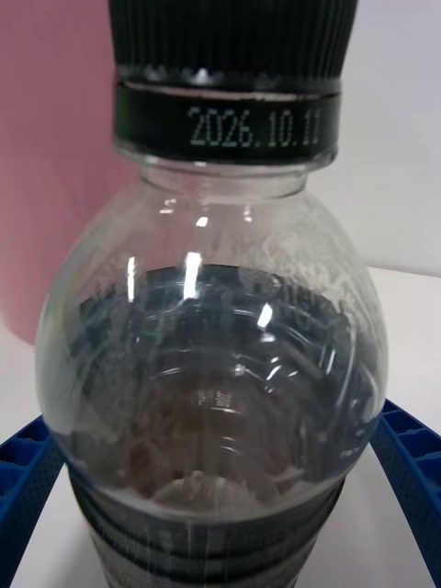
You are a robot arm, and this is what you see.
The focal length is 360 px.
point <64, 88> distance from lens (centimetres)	15.1
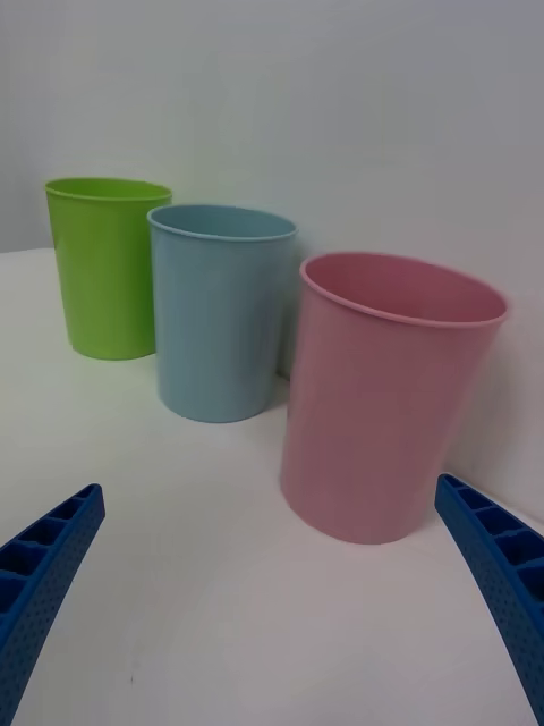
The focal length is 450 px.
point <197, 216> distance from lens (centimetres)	54.7
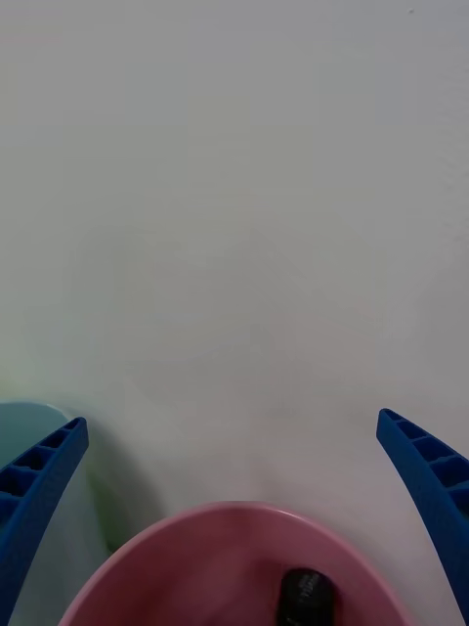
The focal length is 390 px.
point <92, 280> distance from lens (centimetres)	26.5
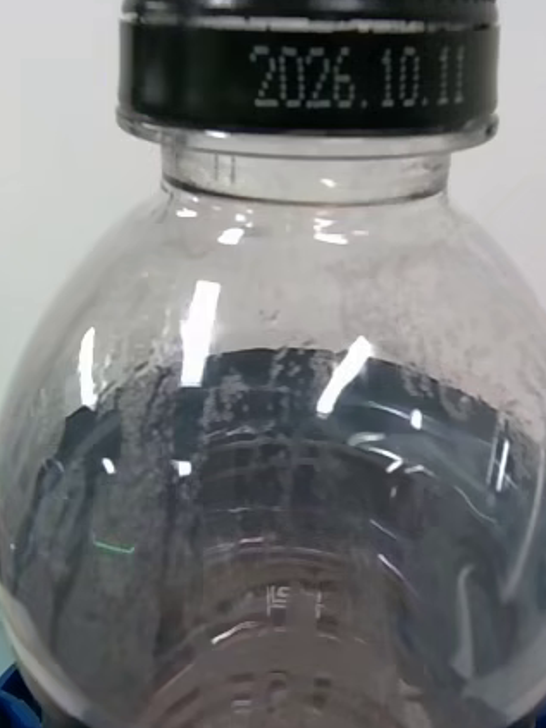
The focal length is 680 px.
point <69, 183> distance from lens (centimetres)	46.2
